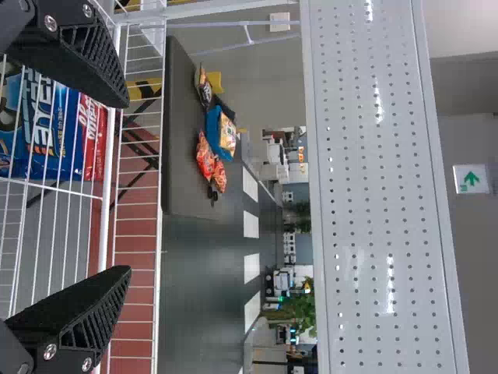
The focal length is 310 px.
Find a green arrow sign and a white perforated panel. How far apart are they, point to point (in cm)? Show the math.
Green arrow sign: at (471, 178), depth ~ 230.0 cm
White perforated panel: at (373, 187), depth ~ 44.5 cm
Difference in the image plane ~ 148.1 cm
Depth difference = 230.0 - 44.5 = 185.5 cm
Straight-line distance = sqrt(difference in the image plane**2 + depth difference**2) = sqrt(148.1**2 + 185.5**2) = 237.4 cm
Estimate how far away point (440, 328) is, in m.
0.400
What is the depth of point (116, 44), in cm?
56.5
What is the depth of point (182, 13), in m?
0.560
